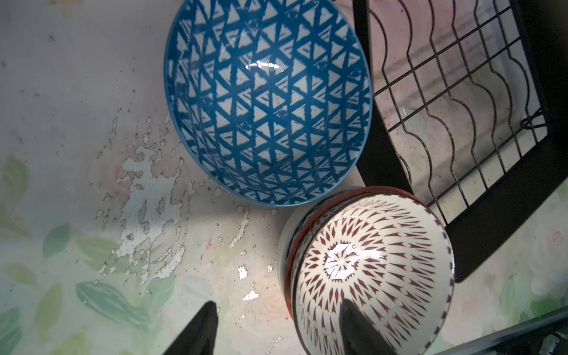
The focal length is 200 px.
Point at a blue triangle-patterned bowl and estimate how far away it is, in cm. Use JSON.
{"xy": [267, 101], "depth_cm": 15.3}
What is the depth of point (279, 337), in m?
0.208
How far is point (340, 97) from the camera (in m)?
0.138
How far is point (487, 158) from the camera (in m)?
0.248
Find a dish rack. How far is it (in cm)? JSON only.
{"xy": [384, 159], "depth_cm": 15.9}
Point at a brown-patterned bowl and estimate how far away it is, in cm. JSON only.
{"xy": [368, 270], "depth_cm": 17.5}
